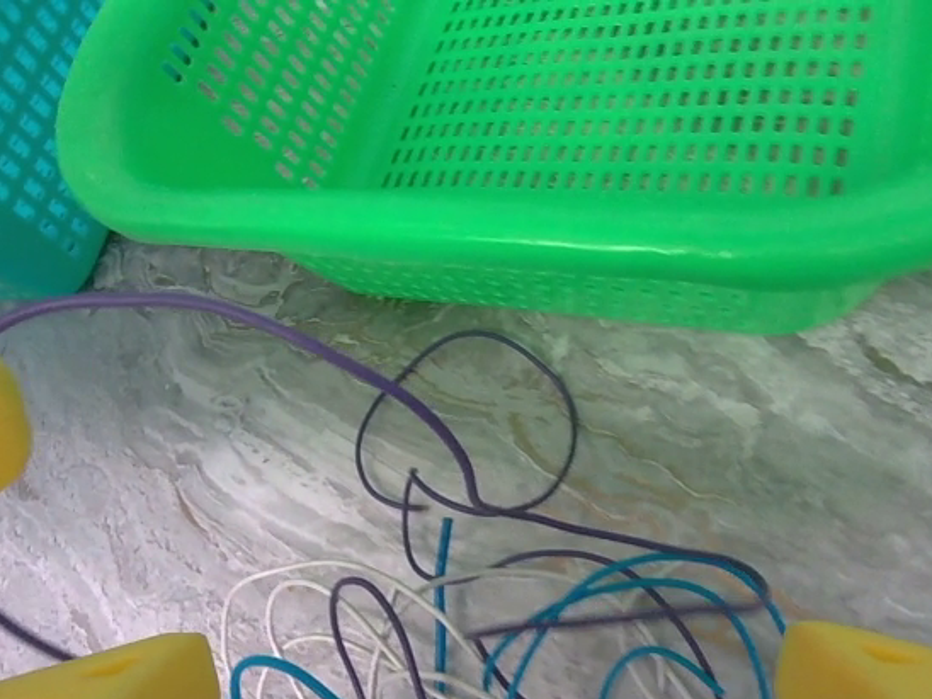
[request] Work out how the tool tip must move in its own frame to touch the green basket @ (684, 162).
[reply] right 0.065 m, up 0.052 m, forward 0.167 m
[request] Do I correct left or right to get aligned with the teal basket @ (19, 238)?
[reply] left
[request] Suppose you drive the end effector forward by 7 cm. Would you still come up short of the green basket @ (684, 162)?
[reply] yes
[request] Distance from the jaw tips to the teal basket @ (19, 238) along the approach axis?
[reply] 0.212 m
